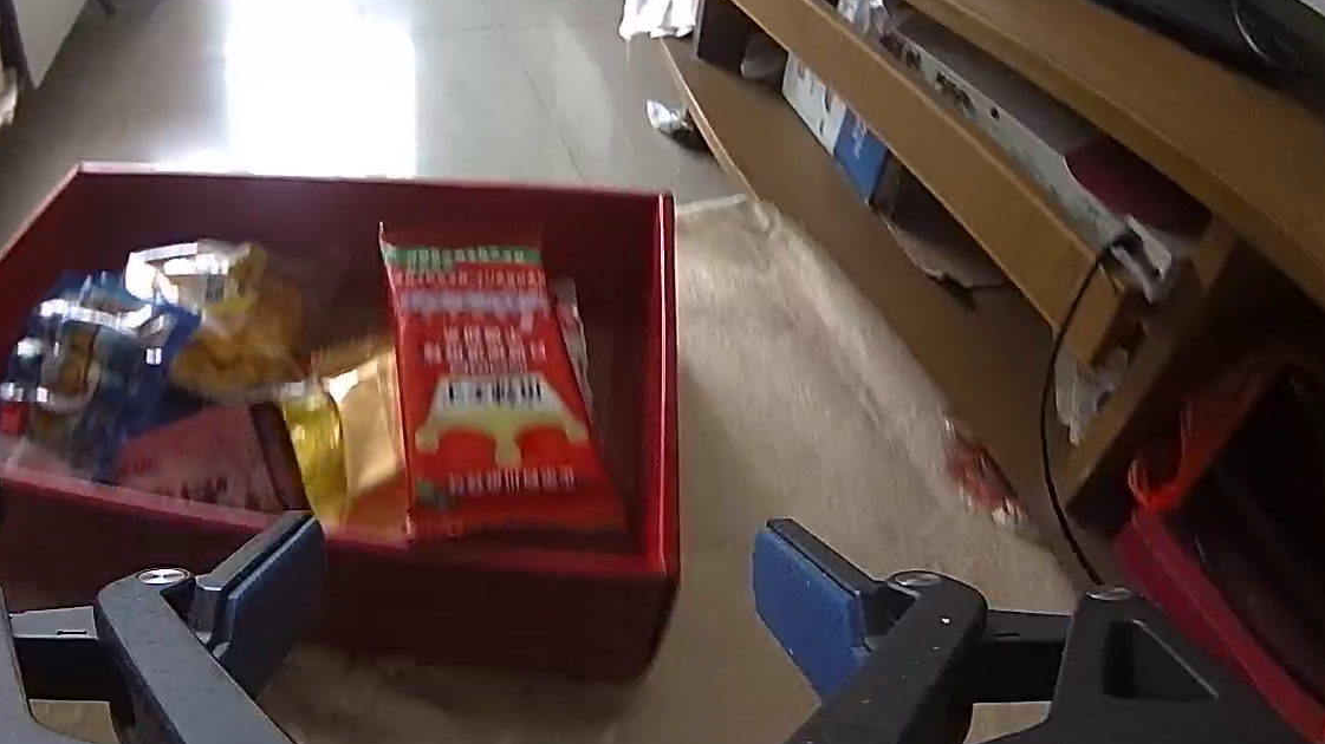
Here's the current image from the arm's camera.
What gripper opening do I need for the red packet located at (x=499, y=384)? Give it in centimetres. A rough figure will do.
About 6 cm.

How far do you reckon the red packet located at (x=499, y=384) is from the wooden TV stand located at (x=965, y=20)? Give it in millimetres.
About 390 mm.

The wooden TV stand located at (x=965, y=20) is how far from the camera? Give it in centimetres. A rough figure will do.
About 47 cm.

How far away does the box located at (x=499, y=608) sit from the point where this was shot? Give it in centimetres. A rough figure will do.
About 24 cm.

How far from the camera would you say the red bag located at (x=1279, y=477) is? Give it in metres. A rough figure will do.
About 0.38 m.

